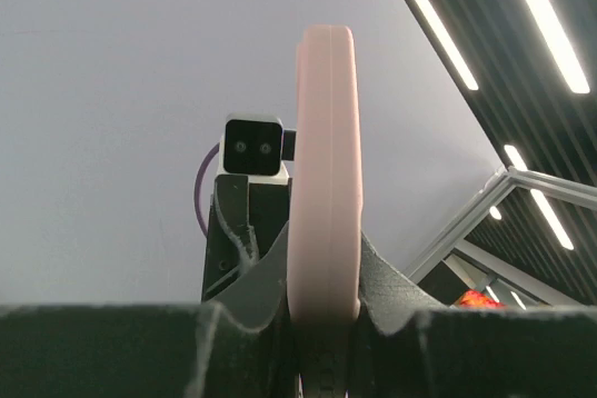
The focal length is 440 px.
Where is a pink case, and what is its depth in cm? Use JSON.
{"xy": [326, 182], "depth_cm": 7.7}
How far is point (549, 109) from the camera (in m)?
2.658
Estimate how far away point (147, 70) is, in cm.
71.6
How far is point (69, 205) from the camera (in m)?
0.716
